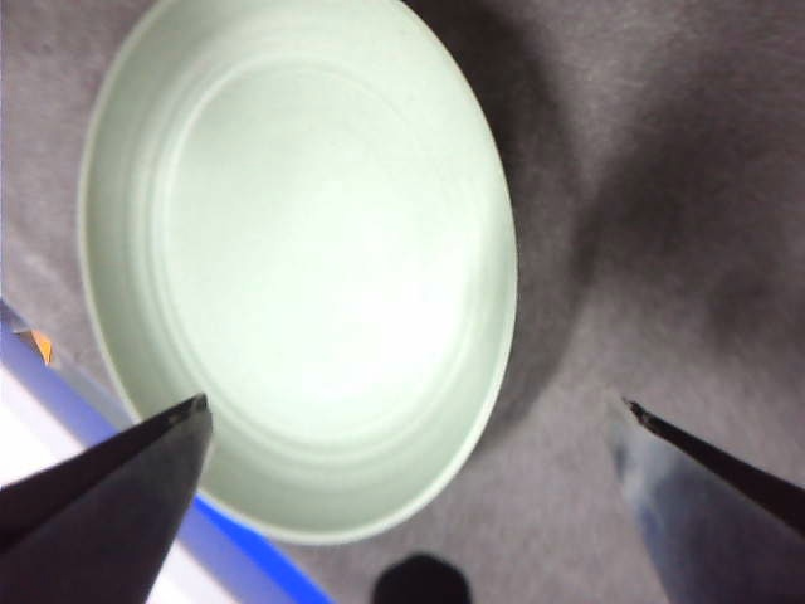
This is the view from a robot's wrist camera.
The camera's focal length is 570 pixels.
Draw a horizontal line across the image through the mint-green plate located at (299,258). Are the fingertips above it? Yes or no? No.
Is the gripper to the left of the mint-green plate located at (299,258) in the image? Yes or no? no
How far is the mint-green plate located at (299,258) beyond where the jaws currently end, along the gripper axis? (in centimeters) Approx. 8.8cm.
